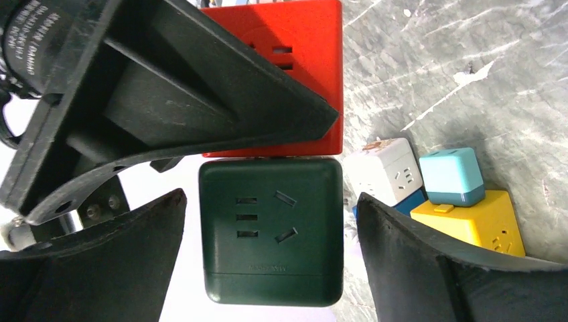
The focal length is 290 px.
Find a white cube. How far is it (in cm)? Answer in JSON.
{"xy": [381, 170], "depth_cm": 29.1}
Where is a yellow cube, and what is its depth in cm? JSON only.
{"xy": [481, 225], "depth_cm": 22.2}
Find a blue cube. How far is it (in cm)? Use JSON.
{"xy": [452, 178], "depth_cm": 23.8}
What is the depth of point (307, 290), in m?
0.110
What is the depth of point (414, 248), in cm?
8.5
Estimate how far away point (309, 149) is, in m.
0.115
